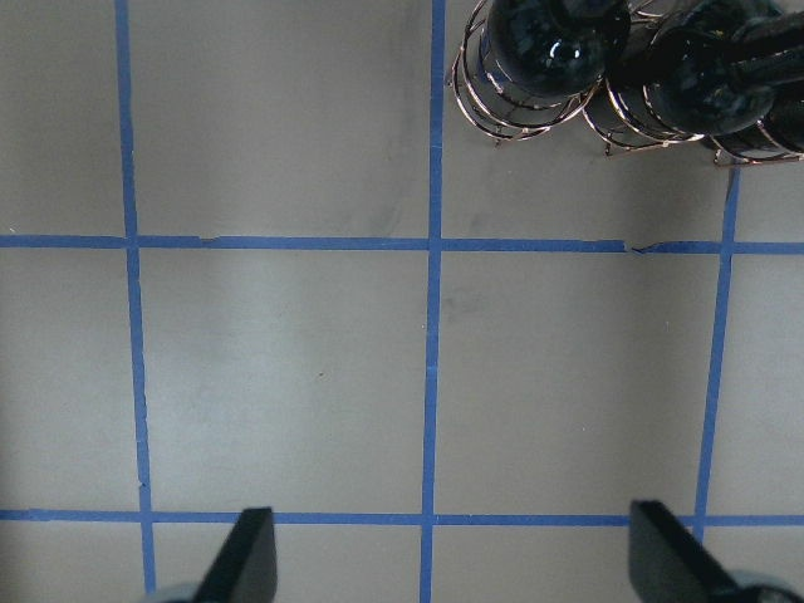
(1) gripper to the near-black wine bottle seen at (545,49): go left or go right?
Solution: right
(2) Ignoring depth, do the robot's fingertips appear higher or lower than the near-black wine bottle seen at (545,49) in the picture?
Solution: lower
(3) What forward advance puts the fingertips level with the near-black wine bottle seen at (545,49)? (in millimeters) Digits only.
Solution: 137
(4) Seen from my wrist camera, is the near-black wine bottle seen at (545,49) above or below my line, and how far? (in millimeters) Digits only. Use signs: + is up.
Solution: 169
